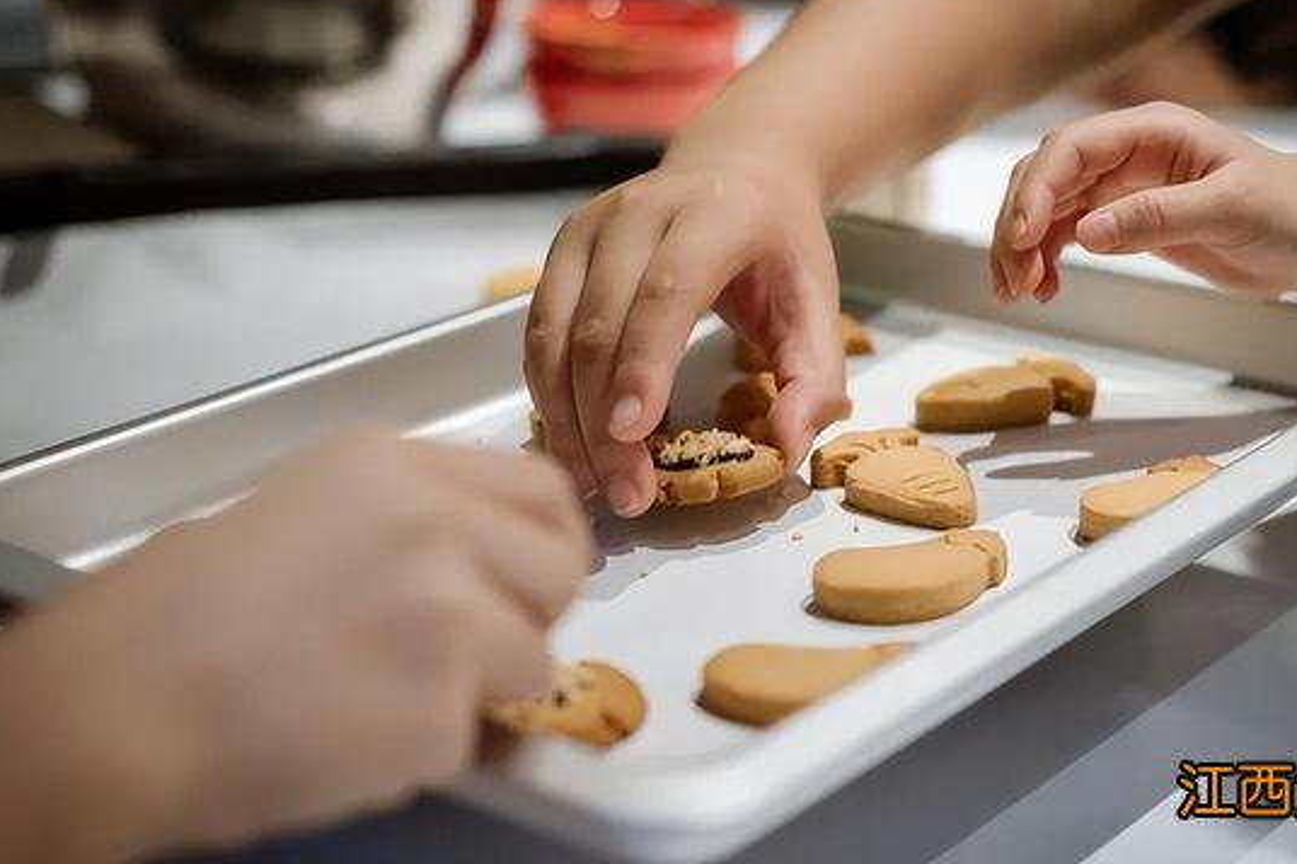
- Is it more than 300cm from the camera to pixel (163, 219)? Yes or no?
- no
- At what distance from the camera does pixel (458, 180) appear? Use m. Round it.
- 1.53m
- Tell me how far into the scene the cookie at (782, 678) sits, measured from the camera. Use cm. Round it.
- 89cm
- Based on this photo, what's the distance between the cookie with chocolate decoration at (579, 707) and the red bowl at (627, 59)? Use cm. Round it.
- 82cm
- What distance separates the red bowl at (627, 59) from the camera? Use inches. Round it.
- 64in
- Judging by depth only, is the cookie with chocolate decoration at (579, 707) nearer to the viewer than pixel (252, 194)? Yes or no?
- yes
